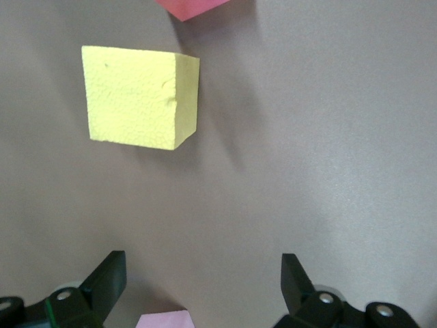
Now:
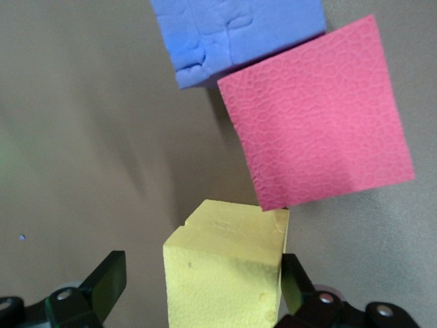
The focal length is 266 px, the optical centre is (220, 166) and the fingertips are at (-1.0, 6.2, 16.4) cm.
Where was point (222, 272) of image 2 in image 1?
[134, 68]
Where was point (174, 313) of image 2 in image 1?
[94, 120]
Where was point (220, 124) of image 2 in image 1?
out of view
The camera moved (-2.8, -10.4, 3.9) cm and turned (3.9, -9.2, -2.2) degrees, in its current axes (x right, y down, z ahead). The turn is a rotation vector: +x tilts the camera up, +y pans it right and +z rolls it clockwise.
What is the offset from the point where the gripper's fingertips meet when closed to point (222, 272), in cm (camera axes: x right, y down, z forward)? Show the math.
In image 1: (134, 68)
Lens distortion: small
With the camera's turn undone = (134, 68) rotated by (-3.9, 9.2, 2.2) degrees = (184, 89)
Disparity in y = 89 - 272 = -183 px
Pixels from centre = 89 - 166 = -77 px
Depth = (focal length × move down - pixels from centre × move ahead) / disparity = (266 × (-10.4) - (-77) × 3.9) / (-183) = (-2766.4 - (-300.3)) / (-183) = -2466.1 / (-183) = 13.5 cm
Right of the camera = (x - centre x) × depth / focal length = (222 - 220) × 13.5 / 266 = 0.1 cm
Down from the camera = (y - centre y) × depth / focal length = (272 - 166) × 13.5 / 266 = 5.4 cm
Offset = (right, down, depth) - fingertips = (0.1, 5.4, 13.5) - (-1.0, 6.2, 16.4) = (1.1, -0.8, -2.9) cm
Between the fingers? maybe
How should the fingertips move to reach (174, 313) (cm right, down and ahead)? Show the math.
In image 1: (94, 120)
Lens distortion: small
With the camera's turn undone = (94, 120) rotated by (-3.9, 9.2, 2.2) degrees = (145, 137)
Disparity in y = 137 - 313 = -176 px
Pixels from centre = 137 - 166 = -29 px
Depth = (focal length × move down - pixels from centre × move ahead) / disparity = (266 × (-10.4) - (-29) × 3.9) / (-176) = (-2766.4 - (-113.1)) / (-176) = -2653.3 / (-176) = 15.1 cm
Right of the camera = (x - centre x) × depth / focal length = (174 - 220) × 15.1 / 266 = -2.6 cm
Down from the camera = (y - centre y) × depth / focal length = (313 - 166) × 15.1 / 266 = 8.3 cm
Offset = (right, down, depth) - fingertips = (-2.6, 8.3, 15.1) - (-1.0, 6.2, 16.4) = (-1.6, 2.1, -1.3) cm
Between the fingers? no
